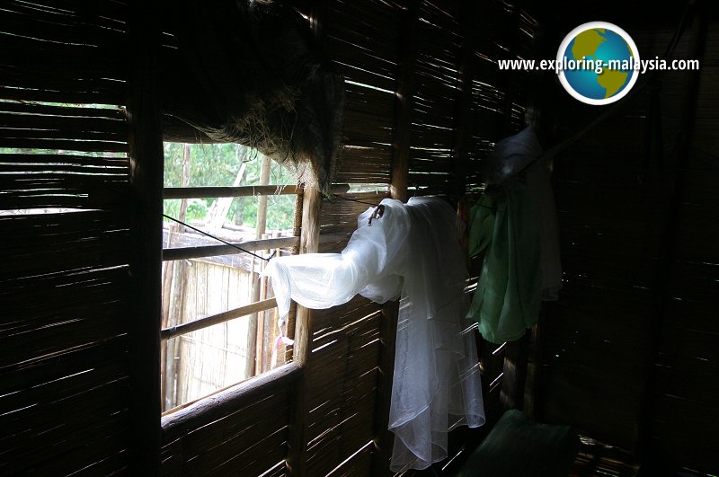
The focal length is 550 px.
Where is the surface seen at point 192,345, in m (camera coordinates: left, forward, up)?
(1.55, 5.09, -1.00)

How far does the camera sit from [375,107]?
288 cm

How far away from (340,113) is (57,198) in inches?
42.4

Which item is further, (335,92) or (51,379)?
(335,92)

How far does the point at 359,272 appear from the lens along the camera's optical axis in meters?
2.36

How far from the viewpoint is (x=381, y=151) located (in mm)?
2996

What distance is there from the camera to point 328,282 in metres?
2.28

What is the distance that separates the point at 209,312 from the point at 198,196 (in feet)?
9.67

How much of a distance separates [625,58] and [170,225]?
13.3 feet

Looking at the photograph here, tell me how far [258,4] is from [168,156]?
2.91m

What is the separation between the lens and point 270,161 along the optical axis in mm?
2682

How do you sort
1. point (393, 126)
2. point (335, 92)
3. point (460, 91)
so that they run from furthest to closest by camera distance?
1. point (460, 91)
2. point (393, 126)
3. point (335, 92)

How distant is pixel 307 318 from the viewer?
2590 millimetres

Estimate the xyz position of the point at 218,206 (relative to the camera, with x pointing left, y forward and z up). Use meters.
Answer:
(1.27, 4.95, 0.29)

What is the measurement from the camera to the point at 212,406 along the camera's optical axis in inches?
83.8

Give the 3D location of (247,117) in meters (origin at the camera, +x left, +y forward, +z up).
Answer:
(0.38, 1.86, 0.41)

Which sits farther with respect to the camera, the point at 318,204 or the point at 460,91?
the point at 460,91

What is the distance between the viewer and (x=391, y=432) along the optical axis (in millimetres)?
3502

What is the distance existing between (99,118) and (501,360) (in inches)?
181

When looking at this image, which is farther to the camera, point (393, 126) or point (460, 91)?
point (460, 91)

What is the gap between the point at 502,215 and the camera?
140 inches

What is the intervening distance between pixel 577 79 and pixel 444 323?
301cm

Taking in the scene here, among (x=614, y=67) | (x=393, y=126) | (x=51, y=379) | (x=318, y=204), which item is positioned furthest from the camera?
(x=614, y=67)
